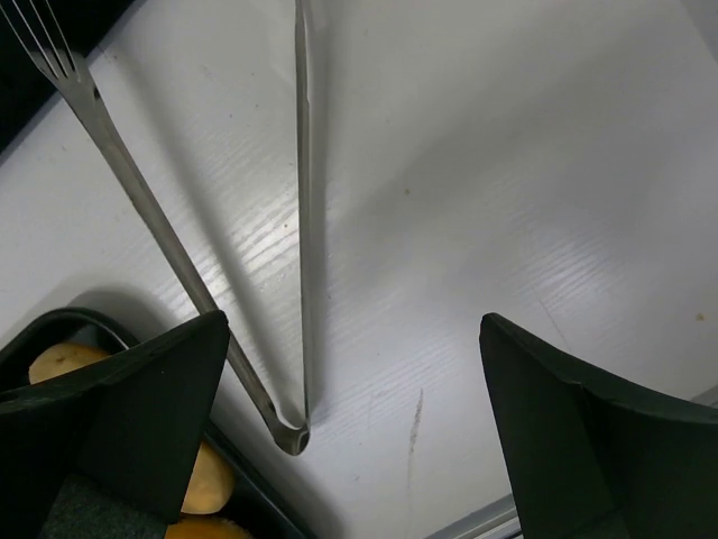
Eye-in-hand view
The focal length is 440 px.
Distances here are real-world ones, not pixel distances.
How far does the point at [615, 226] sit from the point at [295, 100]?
Around 0.175 m.

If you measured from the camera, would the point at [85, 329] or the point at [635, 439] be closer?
The point at [635, 439].

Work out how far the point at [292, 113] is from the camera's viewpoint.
Around 0.225 m.

